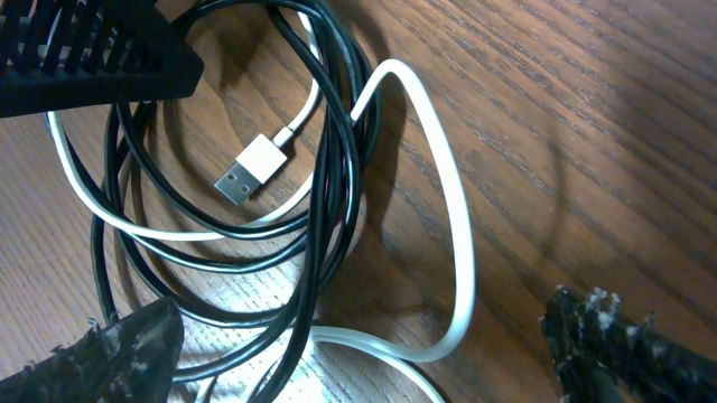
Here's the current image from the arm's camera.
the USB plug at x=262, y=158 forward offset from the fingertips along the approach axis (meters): 0.061
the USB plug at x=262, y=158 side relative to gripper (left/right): left
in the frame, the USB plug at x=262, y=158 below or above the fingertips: above
